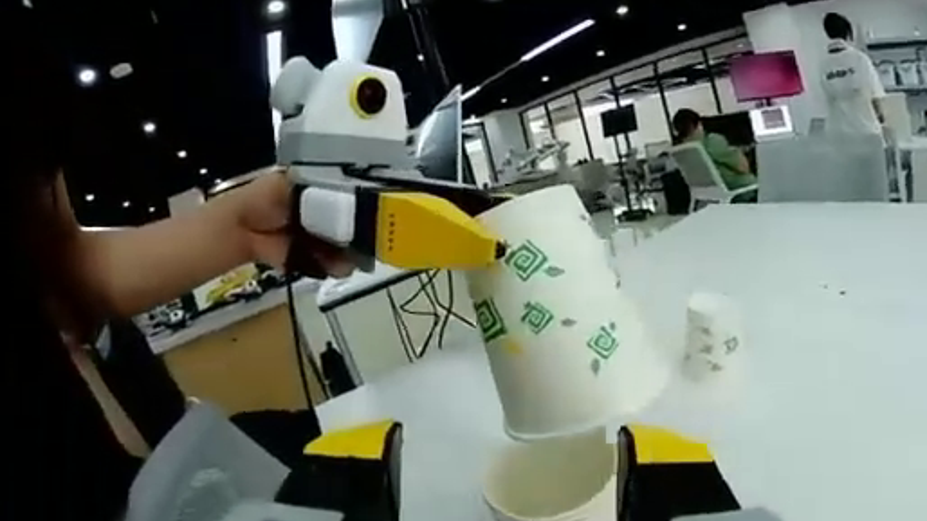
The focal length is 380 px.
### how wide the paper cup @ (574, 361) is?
Close to 5.3 centimetres.

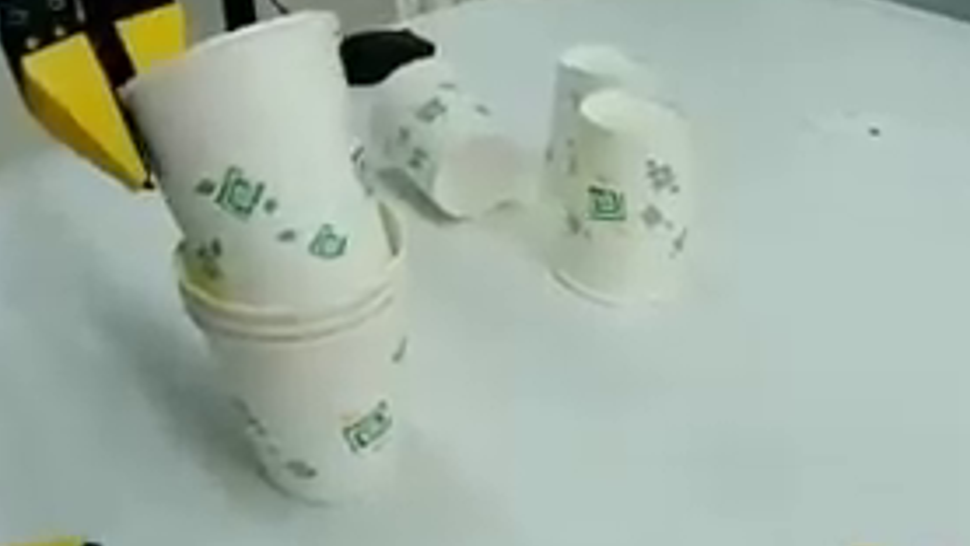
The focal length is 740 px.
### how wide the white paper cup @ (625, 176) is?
Close to 6.1 centimetres.

